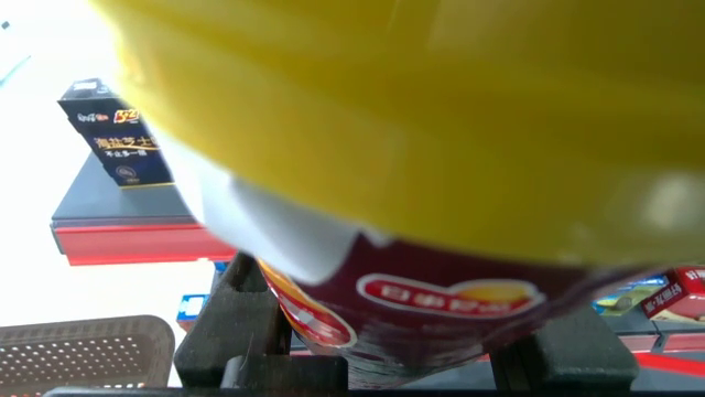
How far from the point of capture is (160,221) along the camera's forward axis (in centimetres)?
34.2

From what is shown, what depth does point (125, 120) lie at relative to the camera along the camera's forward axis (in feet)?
1.008

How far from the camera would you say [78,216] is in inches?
13.42

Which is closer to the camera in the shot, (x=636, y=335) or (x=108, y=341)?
(x=108, y=341)

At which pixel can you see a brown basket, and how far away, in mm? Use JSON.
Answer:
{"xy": [76, 347], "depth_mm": 322}

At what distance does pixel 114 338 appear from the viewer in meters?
0.319

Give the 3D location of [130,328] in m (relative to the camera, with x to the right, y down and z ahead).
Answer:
(-0.199, 0.111, 0.321)

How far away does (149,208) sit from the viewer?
0.349 metres

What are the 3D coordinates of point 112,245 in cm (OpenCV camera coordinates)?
(-23.0, 3.9, 34.3)

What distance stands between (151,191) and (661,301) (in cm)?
82.6

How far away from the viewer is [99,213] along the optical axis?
1.126ft

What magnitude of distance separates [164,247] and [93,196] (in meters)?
0.089

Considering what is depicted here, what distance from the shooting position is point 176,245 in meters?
0.350

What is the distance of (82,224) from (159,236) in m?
0.072

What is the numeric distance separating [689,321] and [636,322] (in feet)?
0.263

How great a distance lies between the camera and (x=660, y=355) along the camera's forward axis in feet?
2.315
